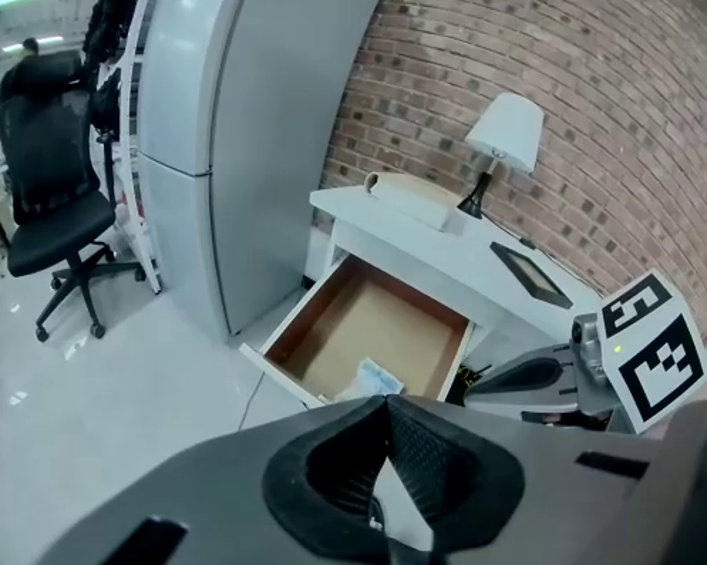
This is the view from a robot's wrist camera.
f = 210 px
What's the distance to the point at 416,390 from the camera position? 388 millimetres
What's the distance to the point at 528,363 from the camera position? 157 millimetres
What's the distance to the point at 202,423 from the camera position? 586 millimetres
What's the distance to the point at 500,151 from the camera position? 486 millimetres
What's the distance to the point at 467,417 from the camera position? 71 millimetres
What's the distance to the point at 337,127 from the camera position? 811 millimetres
